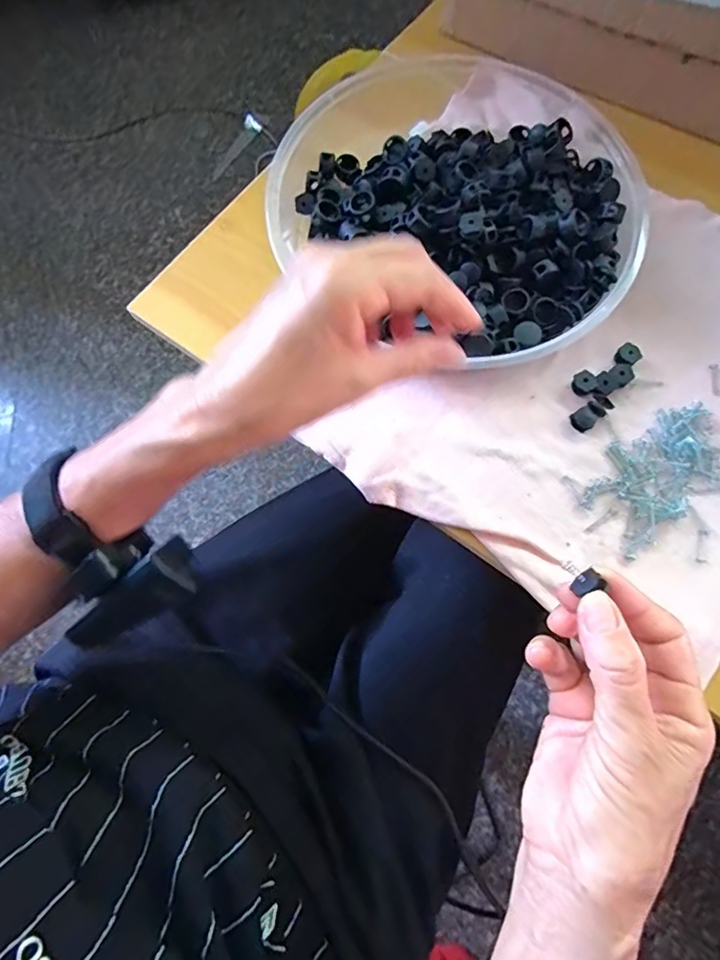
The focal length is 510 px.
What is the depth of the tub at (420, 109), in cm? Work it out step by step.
Edges: (264, 213), (648, 213)
True size: about 25.5 cm
Size in pixels = 648 - 264 = 384 px
Distance = focal length * true size / size in pixels = 510 * 25.5 / 384 = 33.9 cm
